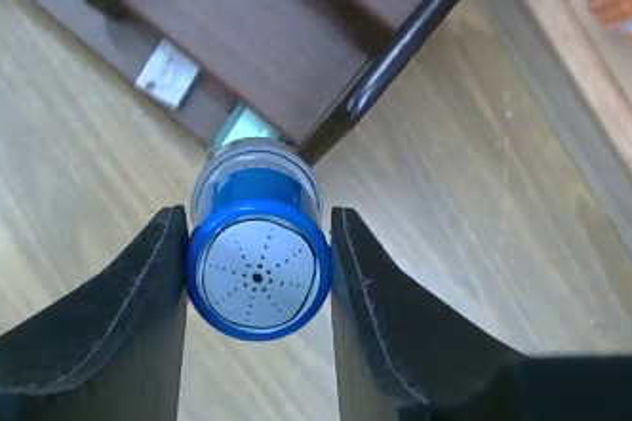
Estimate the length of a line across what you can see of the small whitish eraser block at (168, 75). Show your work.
Physical size ≈ 2.2 cm
Edge pixels: (146, 60), (189, 89)
Apparent size = √((189 - 146)² + (89 - 60)²) = 52 px
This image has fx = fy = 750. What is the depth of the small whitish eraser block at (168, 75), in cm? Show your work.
Depth = focal length × physical size / apparent size = 750 × 2.2 / 52 = 31.7 cm
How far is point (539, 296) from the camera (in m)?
0.376
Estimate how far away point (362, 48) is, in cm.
28.6
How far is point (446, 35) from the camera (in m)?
0.381
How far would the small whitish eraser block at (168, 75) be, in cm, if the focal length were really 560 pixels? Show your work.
Depth = focal length × physical size / apparent size = 560 × 2.2 / 52 = 23.7 cm
